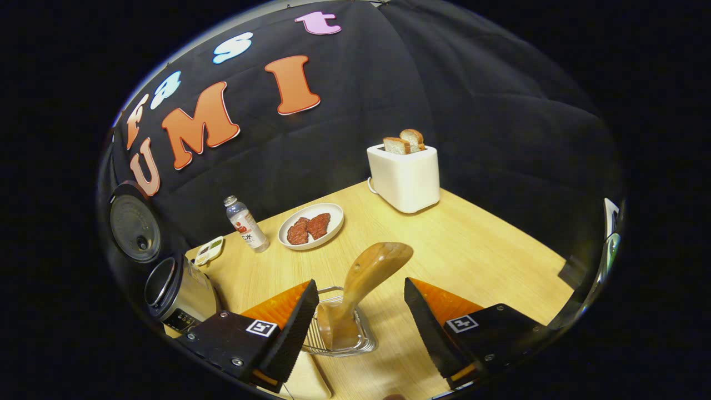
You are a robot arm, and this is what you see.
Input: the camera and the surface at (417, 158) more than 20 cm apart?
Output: Yes
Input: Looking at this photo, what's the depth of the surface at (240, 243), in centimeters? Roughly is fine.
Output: I'd estimate 53 cm.
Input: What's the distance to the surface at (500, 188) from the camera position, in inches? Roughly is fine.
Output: Close to 21 in.
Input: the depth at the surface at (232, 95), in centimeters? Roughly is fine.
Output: I'd estimate 40 cm.
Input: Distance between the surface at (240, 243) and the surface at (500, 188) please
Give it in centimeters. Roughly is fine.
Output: The distance is about 102 cm.
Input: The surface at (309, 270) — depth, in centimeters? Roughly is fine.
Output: Close to 35 cm.
